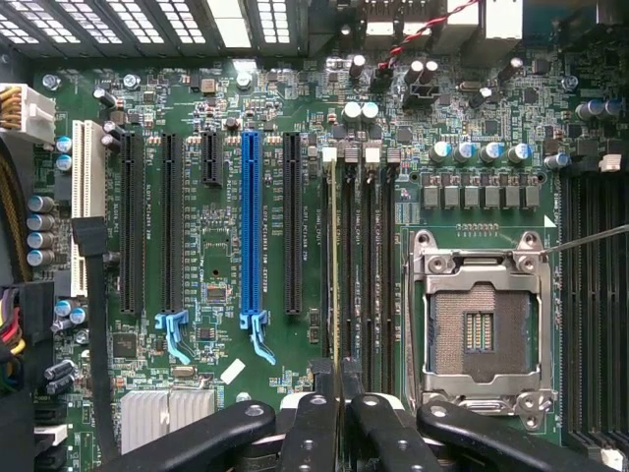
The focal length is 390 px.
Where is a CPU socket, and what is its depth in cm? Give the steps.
Pixel: (486, 320)
Edges: (405, 330), (552, 330)
Size in pixels = 552 − 405 = 147 px
Actual size ≈ 7.7 cm
Distance = focal length × actual size / size in pixels = 390 × 7.7 / 147 = 20.4 cm
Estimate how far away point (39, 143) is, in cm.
19.4
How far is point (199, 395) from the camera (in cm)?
19.4
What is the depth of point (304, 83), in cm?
20.3
